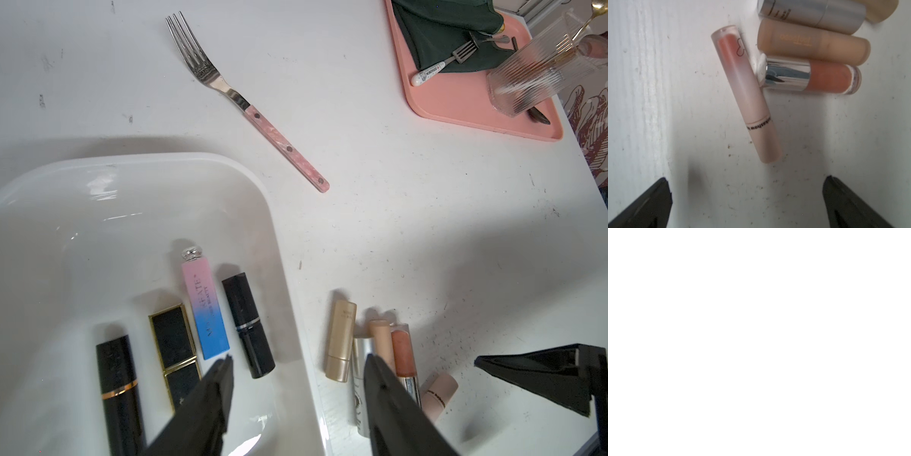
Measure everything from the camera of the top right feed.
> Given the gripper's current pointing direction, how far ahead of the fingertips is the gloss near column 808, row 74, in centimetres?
4.3 centimetres
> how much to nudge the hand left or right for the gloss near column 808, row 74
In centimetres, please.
right by 4.1 centimetres
